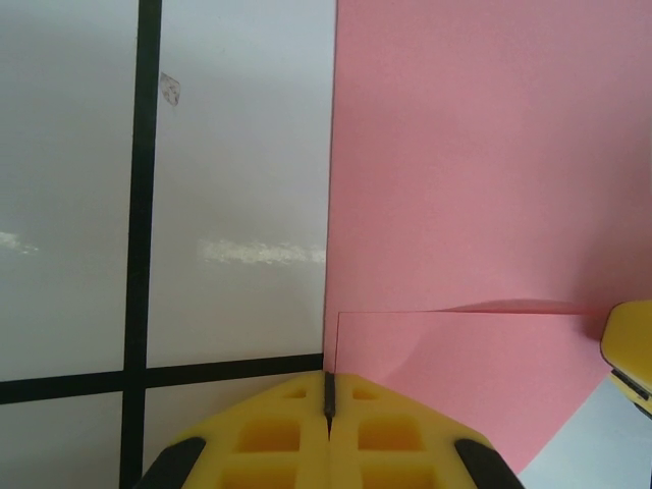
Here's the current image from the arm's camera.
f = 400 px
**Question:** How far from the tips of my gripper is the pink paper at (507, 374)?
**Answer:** 0.064m.

